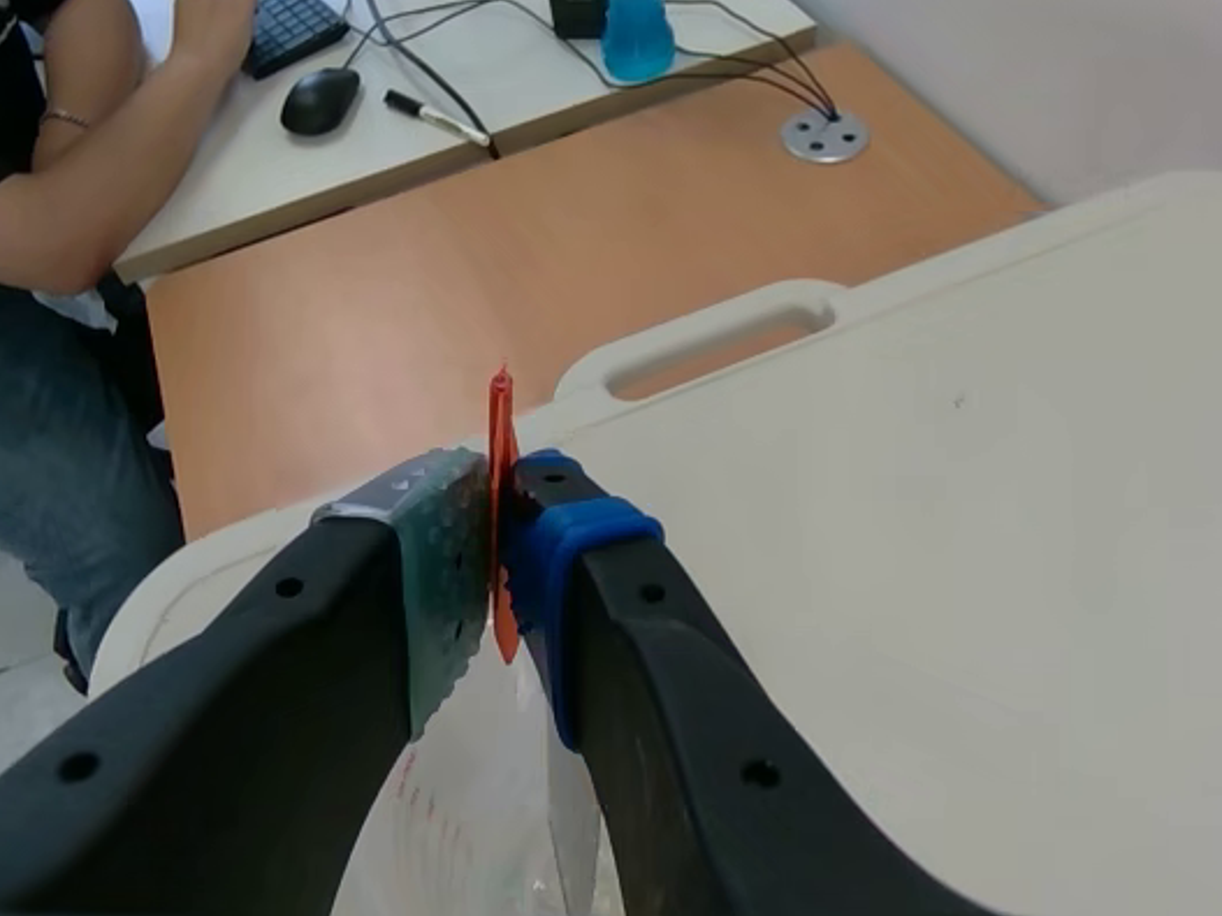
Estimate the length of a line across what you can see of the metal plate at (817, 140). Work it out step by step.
Physical span ≈ 7.5 cm
Edge pixels: (782, 134), (867, 140)
Span in the image = √((867 - 782)² + (140 - 134)²) = 85 px
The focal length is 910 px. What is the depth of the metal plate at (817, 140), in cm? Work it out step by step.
Depth = focal length × physical span / span in the image = 910 × 7.5 / 85 = 80.3 cm
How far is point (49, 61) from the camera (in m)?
0.894
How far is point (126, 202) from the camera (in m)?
0.795
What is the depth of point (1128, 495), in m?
0.323
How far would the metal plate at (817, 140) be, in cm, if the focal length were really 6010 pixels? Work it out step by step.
Depth = focal length × physical span / span in the image = 6010 × 7.5 / 85 = 530.3 cm
